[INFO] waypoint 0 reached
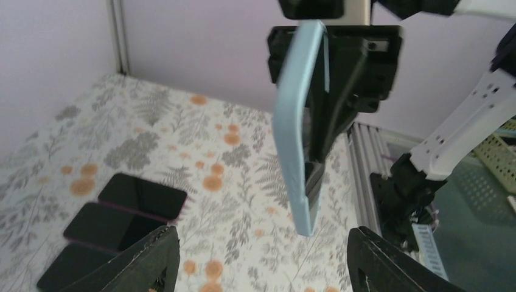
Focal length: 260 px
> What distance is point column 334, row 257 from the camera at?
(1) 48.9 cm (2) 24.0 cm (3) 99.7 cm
1
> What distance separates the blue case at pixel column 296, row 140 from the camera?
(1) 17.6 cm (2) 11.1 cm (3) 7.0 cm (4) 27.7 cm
2
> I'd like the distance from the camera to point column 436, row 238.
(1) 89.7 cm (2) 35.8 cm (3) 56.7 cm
3
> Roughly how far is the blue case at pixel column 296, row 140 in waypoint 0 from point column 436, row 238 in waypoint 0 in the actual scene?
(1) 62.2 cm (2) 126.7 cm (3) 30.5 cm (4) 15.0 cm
1
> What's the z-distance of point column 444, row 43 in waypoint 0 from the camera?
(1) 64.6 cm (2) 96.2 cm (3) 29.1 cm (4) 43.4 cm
1
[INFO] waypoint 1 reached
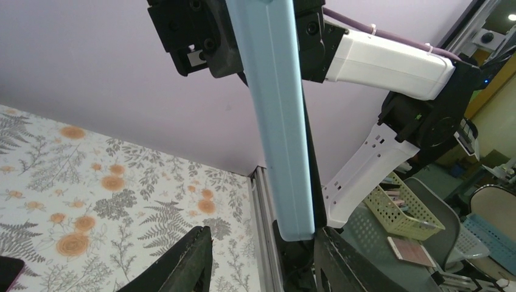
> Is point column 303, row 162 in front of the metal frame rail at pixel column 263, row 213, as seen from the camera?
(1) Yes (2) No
1
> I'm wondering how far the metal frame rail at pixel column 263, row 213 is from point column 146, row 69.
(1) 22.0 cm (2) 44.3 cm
2
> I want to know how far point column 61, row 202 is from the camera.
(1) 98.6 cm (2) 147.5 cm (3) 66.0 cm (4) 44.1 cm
4
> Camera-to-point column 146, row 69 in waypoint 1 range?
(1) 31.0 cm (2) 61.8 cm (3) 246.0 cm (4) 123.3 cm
2
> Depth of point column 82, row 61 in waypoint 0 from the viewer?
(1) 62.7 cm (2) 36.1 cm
1
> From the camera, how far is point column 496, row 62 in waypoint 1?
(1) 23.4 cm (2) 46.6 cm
2
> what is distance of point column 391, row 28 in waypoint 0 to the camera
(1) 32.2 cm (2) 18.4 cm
2
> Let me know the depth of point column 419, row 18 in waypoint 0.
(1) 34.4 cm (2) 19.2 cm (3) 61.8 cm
3
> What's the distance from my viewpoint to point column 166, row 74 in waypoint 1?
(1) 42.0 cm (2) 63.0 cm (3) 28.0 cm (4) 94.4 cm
2
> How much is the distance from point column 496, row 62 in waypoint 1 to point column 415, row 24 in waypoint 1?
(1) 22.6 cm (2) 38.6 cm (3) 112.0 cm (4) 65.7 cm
1
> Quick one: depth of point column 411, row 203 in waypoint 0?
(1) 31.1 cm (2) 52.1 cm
2
